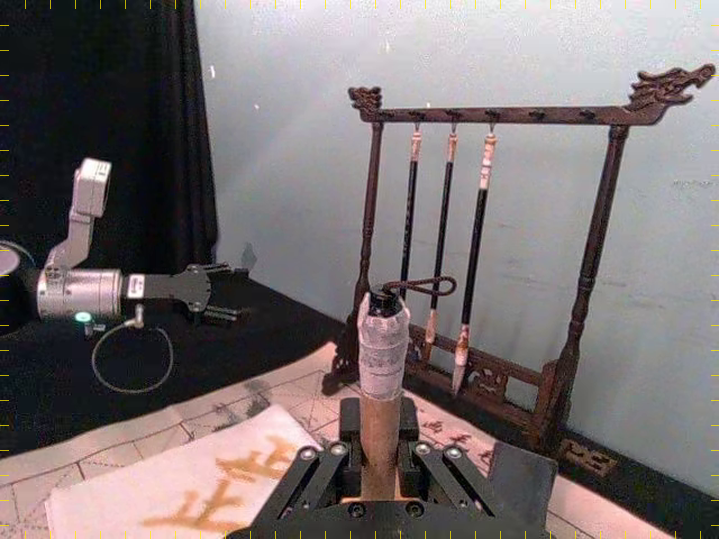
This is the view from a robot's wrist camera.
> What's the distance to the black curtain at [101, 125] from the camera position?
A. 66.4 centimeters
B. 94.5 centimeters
B.
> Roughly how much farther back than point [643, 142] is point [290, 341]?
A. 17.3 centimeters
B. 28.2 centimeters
B.
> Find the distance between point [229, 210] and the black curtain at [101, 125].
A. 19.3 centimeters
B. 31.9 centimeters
B.
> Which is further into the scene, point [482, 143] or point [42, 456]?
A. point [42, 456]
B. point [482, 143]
B.
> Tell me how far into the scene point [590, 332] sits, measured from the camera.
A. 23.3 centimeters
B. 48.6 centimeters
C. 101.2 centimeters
B.
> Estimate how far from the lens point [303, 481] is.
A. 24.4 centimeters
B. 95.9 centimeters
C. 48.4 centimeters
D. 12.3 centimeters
D.
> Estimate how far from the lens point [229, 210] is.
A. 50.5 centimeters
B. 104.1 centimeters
B.
